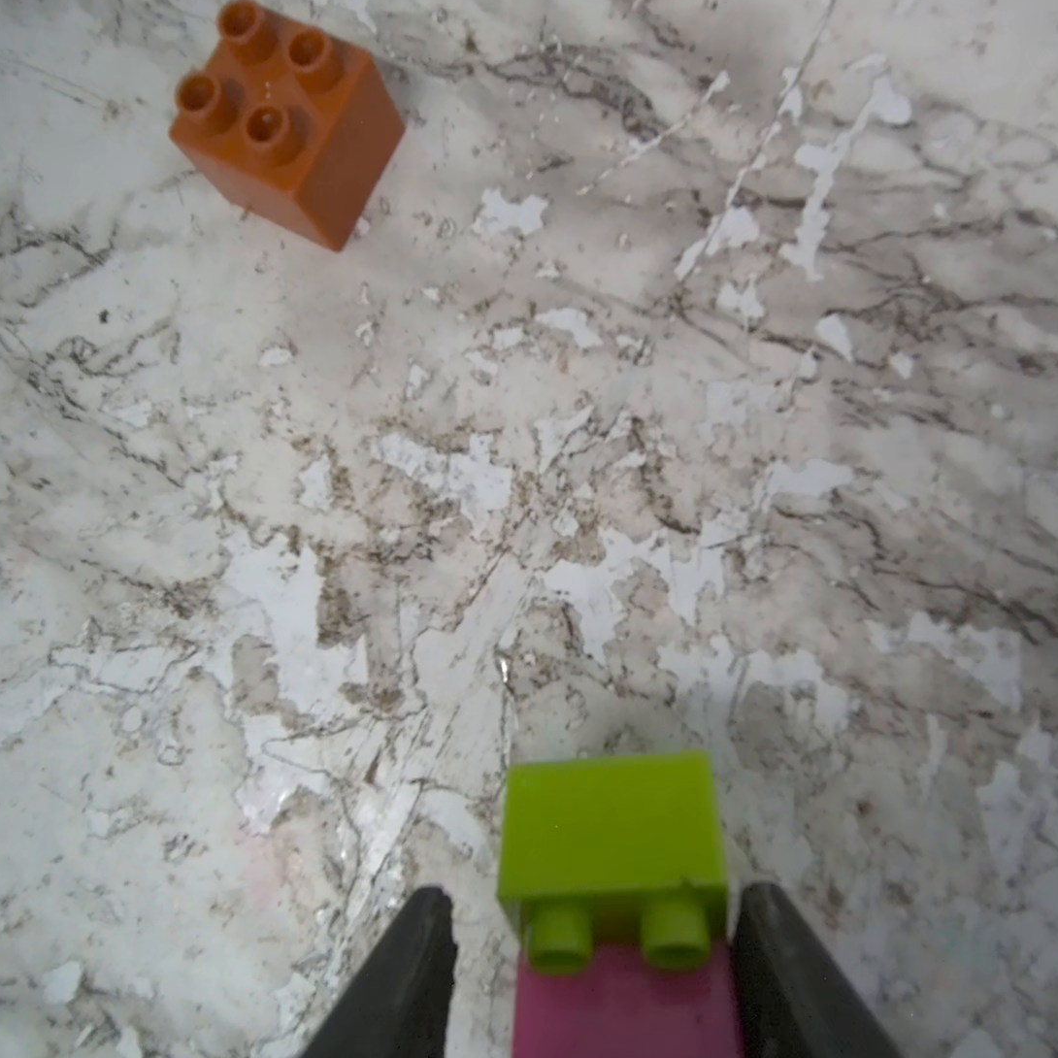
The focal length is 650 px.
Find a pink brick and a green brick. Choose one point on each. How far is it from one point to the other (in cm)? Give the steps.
Pink brick: at (613, 1024), depth ≈ 8.4 cm
Green brick: at (613, 854), depth ≈ 8.7 cm
Offset across the image ≈ 2.0 cm
Depth offset = 8.7 - 8.4 = 0.3 cm
Total distance = sqrt(offset across the image^2 + depth offset^2) = sqrt(2.0^2 + 0.3^2) = 2.0 cm
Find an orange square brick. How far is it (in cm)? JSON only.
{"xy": [290, 126], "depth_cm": 12.3}
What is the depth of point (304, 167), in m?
0.127
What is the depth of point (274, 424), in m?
0.142
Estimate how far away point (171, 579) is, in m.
0.140
